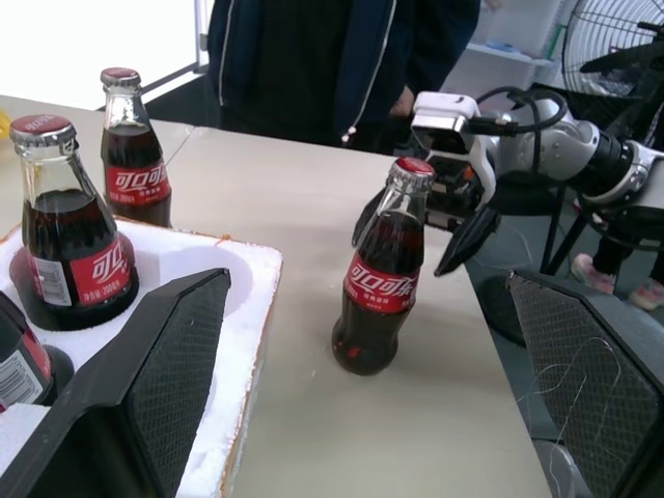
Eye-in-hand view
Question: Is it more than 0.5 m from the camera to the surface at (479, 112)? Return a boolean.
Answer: False

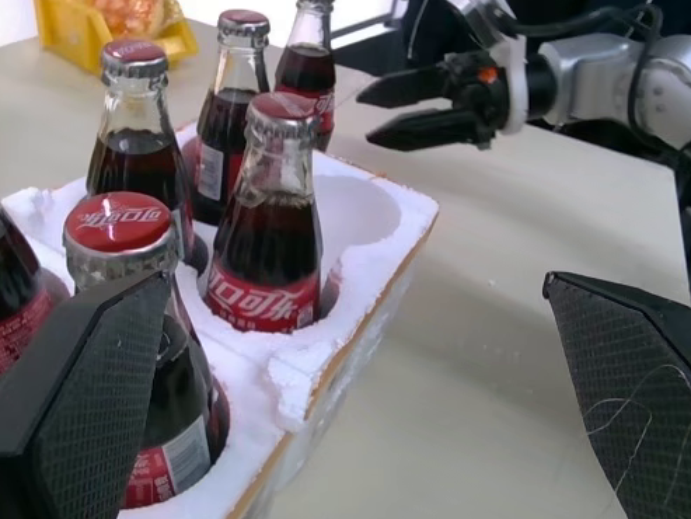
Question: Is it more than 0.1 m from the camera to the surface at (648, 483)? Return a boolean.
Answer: False

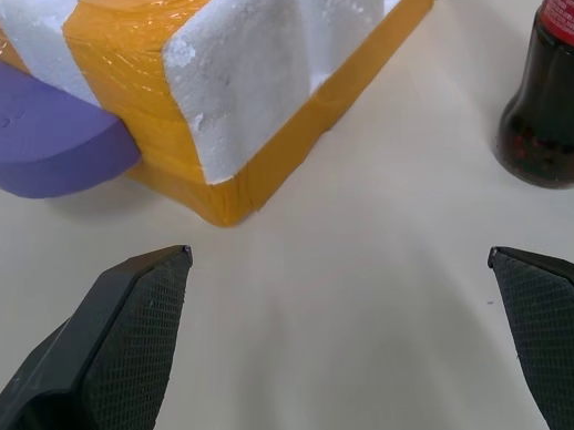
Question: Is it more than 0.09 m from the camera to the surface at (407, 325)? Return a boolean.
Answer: True

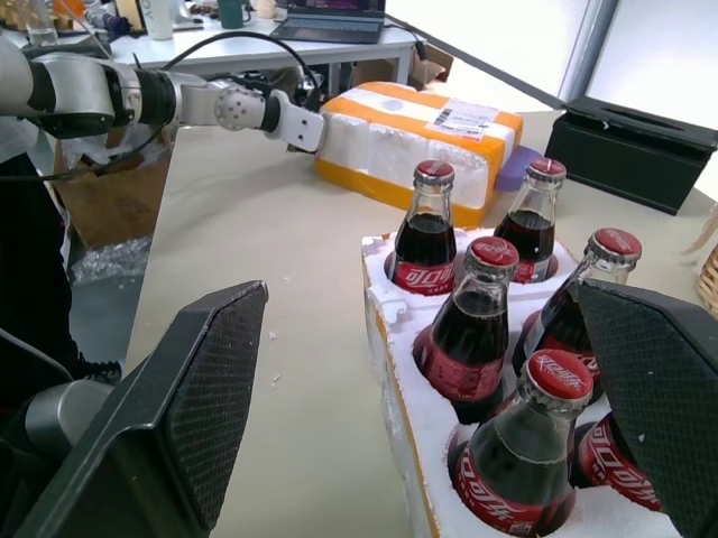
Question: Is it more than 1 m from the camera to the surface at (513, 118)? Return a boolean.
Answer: False

